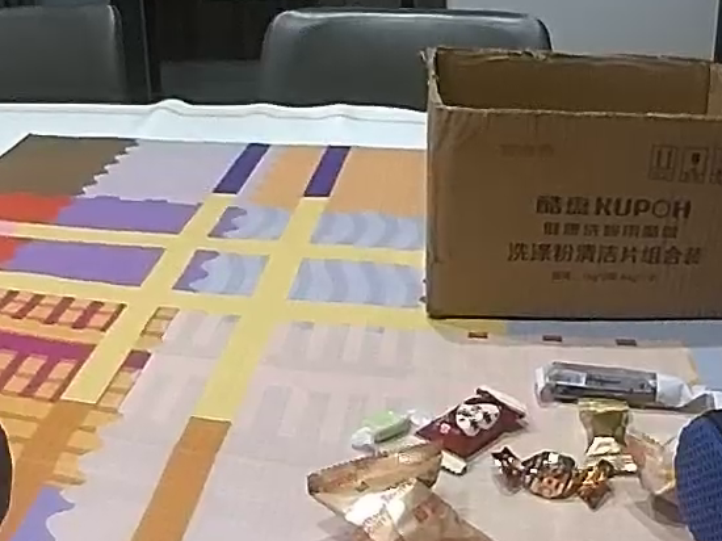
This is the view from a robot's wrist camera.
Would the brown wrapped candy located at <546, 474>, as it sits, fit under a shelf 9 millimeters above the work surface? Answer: No.
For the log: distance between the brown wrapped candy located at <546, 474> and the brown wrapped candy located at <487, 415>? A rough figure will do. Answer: Between the brown wrapped candy located at <546, 474> and the brown wrapped candy located at <487, 415>, the distance is 52 millimeters.
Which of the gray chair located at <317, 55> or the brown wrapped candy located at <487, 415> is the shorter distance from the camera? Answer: Between the gray chair located at <317, 55> and the brown wrapped candy located at <487, 415>, the one closer to the camera is the brown wrapped candy.
